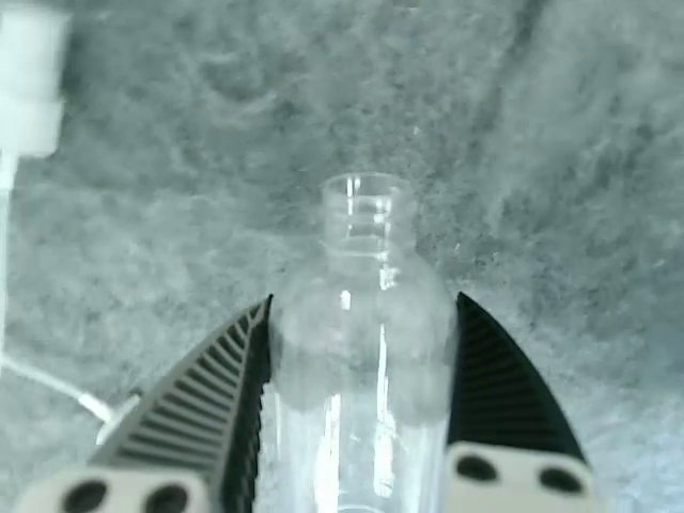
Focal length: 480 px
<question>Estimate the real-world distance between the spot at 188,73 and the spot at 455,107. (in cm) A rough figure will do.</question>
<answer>7</answer>
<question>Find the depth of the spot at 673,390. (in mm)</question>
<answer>197</answer>
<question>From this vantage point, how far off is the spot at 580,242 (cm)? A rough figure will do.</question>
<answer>16</answer>
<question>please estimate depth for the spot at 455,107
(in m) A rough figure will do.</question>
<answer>0.13</answer>
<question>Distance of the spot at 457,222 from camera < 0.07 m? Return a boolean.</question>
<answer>False</answer>
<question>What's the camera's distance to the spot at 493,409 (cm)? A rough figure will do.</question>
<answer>9</answer>
